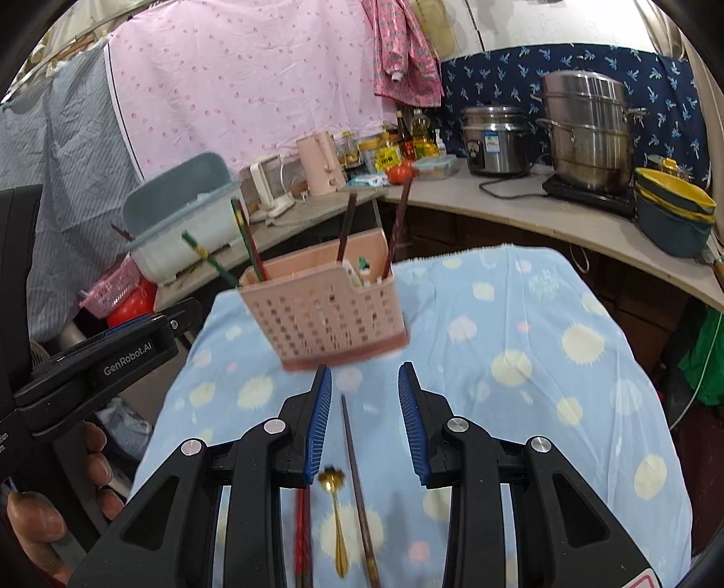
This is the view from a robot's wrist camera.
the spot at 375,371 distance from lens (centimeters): 34.8
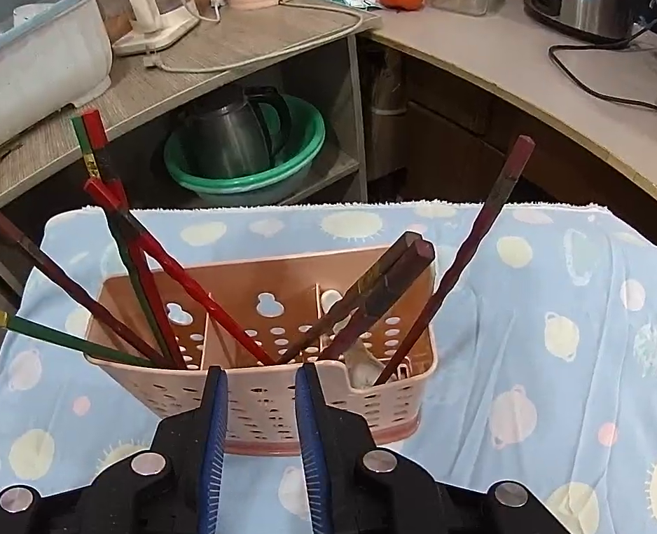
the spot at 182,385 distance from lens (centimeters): 20.6
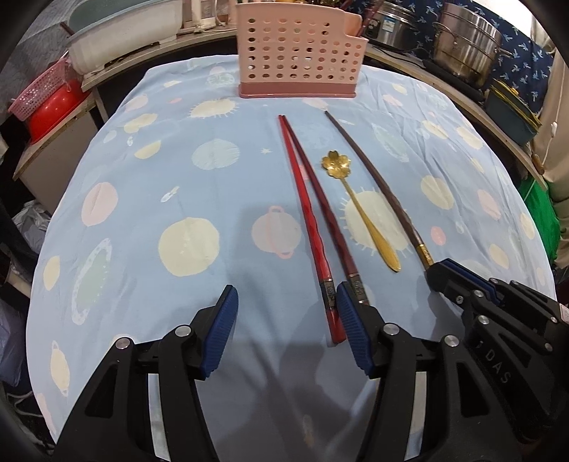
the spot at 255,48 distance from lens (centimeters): 20.7
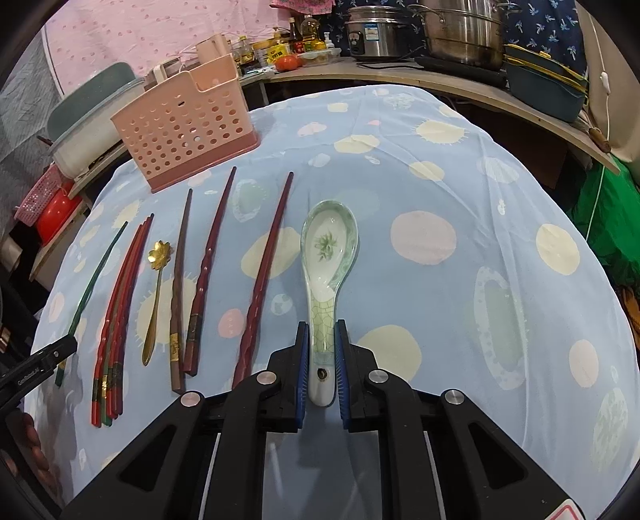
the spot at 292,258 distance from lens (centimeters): 16.6
